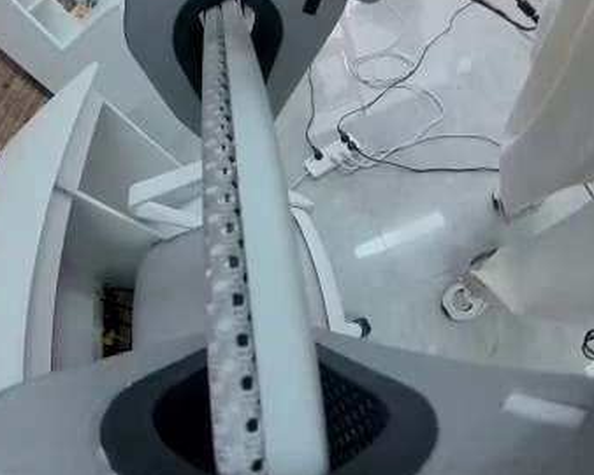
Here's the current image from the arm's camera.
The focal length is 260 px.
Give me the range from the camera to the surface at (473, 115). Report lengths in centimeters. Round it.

91

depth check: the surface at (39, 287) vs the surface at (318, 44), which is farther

surface at (39, 287)

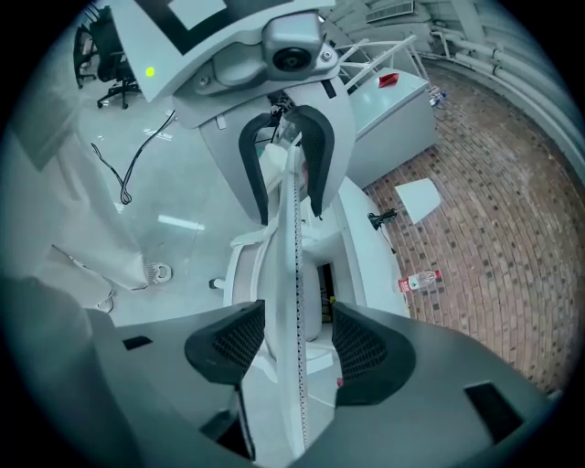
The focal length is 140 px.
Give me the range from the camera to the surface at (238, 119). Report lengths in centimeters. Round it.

6

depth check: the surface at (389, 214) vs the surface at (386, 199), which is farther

surface at (386, 199)

